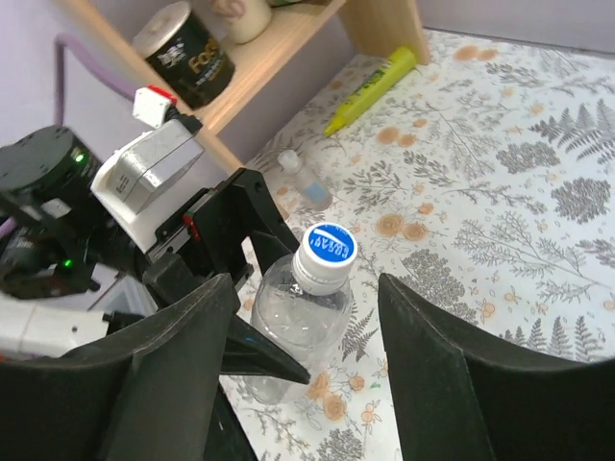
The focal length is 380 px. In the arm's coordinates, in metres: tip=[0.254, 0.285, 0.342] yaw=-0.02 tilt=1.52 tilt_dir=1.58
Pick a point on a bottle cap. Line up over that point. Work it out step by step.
Bottle cap: at (323, 259)
Where the gripper would land: (461, 422)
Offset right in the image ≈ -0.006 m
Offset up in the image ≈ 0.029 m
Image right, in the arm's axes = (cos(yaw), sin(yaw)) = (cos(-0.02), sin(-0.02)) = (1.000, -0.020)
Image up, in the arm's axes = (-sin(yaw), cos(yaw)) = (0.020, 1.000)
Move = offset right × image right + offset up × image up = -0.006 × (1.000, -0.020) + 0.029 × (0.020, 1.000) = (-0.005, 0.029) m
New position = tip + move = (0.254, 0.285) + (-0.005, 0.029) = (0.249, 0.314) m
Length of the move = √((-0.005)² + 0.029²) = 0.029 m
Lined up already (within 0.02 m)? 0.029 ≥ 0.02, so no
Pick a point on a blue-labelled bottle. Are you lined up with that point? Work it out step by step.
Blue-labelled bottle: at (304, 295)
Where the gripper would land: (461, 422)
Offset right in the image ≈ -0.031 m
Offset up in the image ≈ 0.026 m
Image right, in the arm's axes = (cos(yaw), sin(yaw)) = (cos(-0.02), sin(-0.02)) = (1.000, -0.020)
Image up, in the arm's axes = (-sin(yaw), cos(yaw)) = (0.020, 1.000)
Move = offset right × image right + offset up × image up = -0.031 × (1.000, -0.020) + 0.026 × (0.020, 1.000) = (-0.030, 0.027) m
New position = tip + move = (0.254, 0.285) + (-0.030, 0.027) = (0.224, 0.312) m
Length of the move = √((-0.030)² + 0.027²) = 0.040 m
Lined up (within 0.02 m)? 0.040 ≥ 0.02, so no
